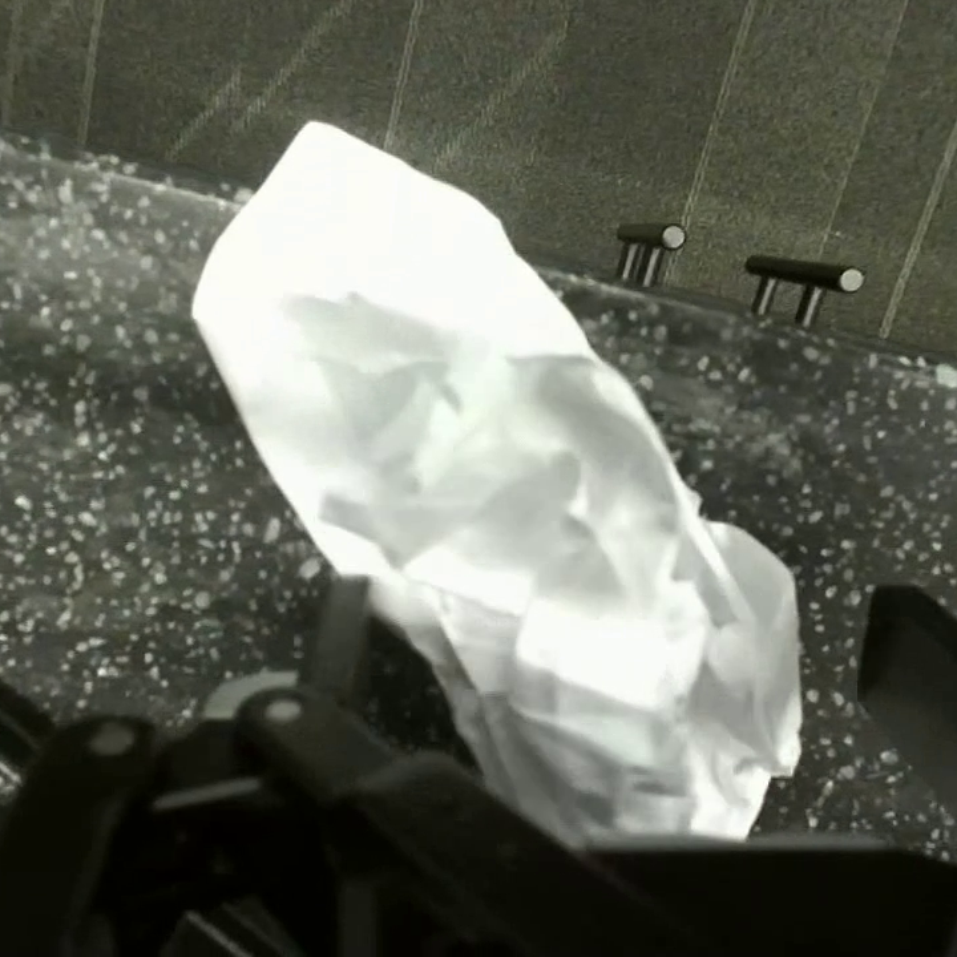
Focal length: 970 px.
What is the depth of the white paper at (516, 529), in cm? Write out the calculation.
True size ≈ 13.1 cm
Edge pixels: (247, 205), (755, 817)
Apparent size = √((755 - 247)² + (817 - 205)²) = 795 px
Distance from the camera = focal length · true size / apparent size = 970 · 13.1 / 795 = 16.0 cm
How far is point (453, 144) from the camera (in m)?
0.989
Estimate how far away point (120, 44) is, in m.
0.982
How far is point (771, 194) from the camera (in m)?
0.986
